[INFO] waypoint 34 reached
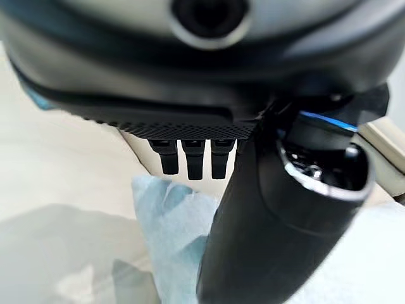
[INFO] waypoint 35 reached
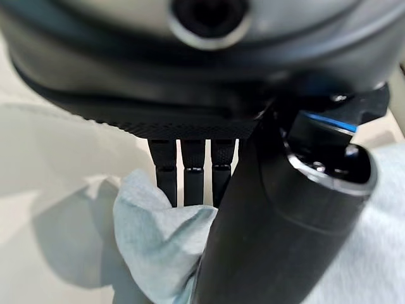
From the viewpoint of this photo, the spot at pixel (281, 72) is 0.047 meters away.
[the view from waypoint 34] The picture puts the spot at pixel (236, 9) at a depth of 0.039 meters.
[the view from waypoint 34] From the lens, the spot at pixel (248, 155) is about 0.064 meters away.
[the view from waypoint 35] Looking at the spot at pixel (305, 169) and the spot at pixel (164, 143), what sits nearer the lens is the spot at pixel (305, 169).
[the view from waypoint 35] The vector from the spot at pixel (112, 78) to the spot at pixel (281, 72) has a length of 0.044 meters.
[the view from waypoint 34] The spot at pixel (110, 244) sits 0.194 meters from the camera.
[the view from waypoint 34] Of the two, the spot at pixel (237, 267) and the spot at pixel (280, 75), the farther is the spot at pixel (237, 267).
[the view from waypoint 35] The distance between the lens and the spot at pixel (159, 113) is 0.066 meters.
